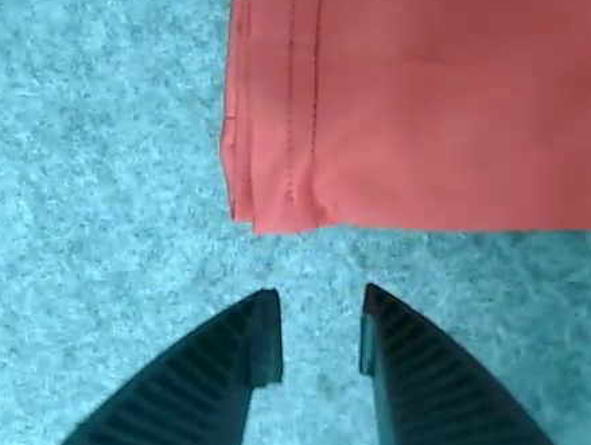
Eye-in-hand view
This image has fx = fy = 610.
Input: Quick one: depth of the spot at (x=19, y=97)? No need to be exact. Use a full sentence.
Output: Seen from the camera, the spot at (x=19, y=97) lies at a depth of 17 cm.
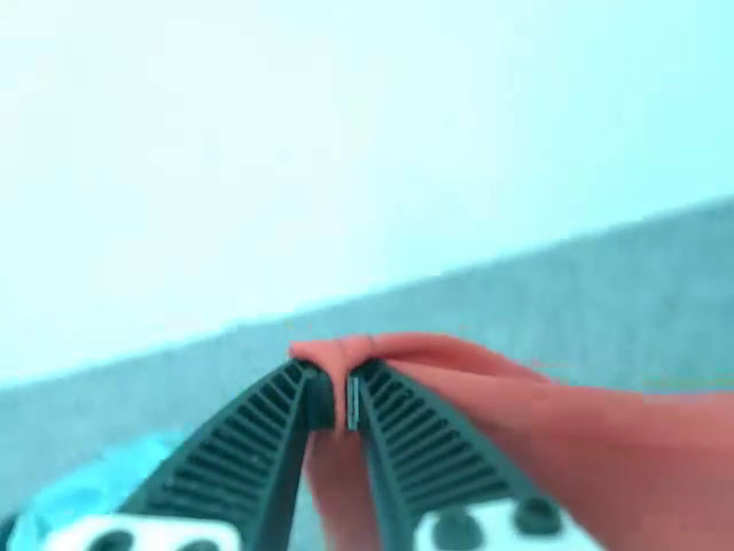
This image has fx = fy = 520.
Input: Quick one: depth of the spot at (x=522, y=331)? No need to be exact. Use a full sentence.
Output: Seen from the camera, the spot at (x=522, y=331) lies at a depth of 54 cm.
